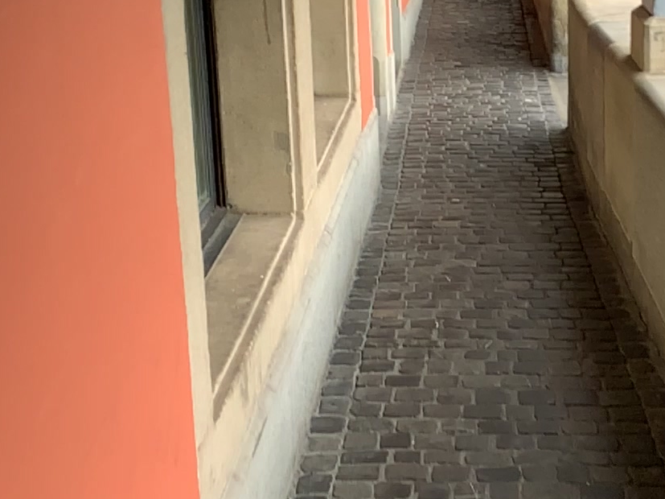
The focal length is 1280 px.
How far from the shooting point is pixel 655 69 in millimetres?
4084

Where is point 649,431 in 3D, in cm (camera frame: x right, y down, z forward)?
(81, 46, 325)

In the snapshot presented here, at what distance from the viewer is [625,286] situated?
13.8 feet

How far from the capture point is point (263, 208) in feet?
10.9

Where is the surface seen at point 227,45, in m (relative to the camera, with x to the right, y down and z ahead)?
(-0.26, -0.51, 3.22)

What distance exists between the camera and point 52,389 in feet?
4.90

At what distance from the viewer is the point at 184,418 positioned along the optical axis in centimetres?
211

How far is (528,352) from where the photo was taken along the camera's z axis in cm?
377

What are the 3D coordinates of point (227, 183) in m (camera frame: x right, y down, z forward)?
(-0.25, -0.15, 3.04)

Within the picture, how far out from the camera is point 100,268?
168 centimetres

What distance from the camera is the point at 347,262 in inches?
182

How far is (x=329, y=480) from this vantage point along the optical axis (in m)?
3.09
